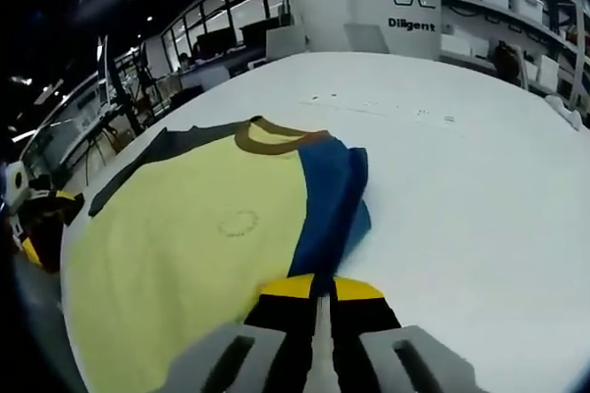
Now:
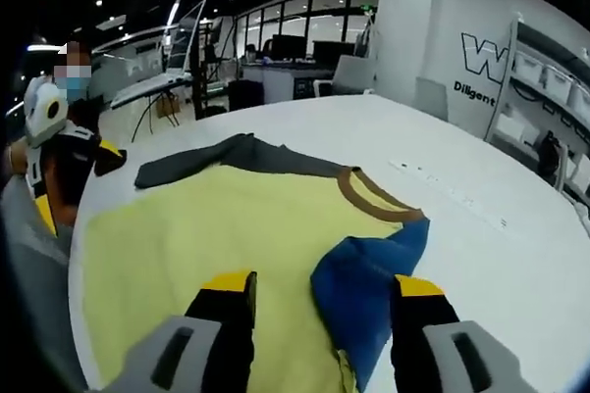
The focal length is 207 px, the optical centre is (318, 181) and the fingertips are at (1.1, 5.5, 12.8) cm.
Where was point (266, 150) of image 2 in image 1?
[178, 137]
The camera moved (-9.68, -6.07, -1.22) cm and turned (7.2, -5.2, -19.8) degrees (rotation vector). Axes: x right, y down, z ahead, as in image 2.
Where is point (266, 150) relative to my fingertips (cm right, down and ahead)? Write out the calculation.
In image 1: (178, 137)
Lens distortion: too large to triangulate
Depth by eye ~ 34.7 cm
Right of the camera ~ -9.0 cm
Down from the camera ~ -5.4 cm
Offset = (right, down, depth) - fingertips = (-9.0, -5.4, 34.7) - (1.1, 5.5, 12.8) = (-10.1, -10.9, 21.9) cm
If I closed now, would that point be between the fingertips? no
